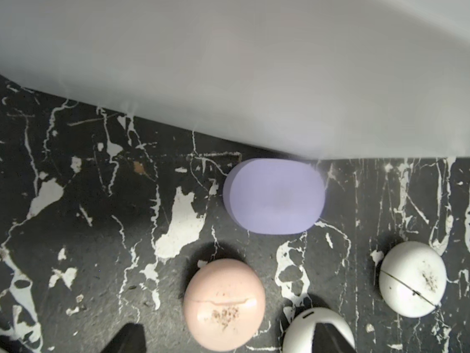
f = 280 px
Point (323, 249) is 0.0 cm above the tabletop.
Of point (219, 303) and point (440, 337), point (440, 337) is lower.
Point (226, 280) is 2.0 cm above the tabletop.
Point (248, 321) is 2.1 cm above the tabletop.
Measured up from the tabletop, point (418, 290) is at 2.2 cm.
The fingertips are 8.3 cm off the tabletop.
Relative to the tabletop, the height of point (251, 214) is 2.6 cm.
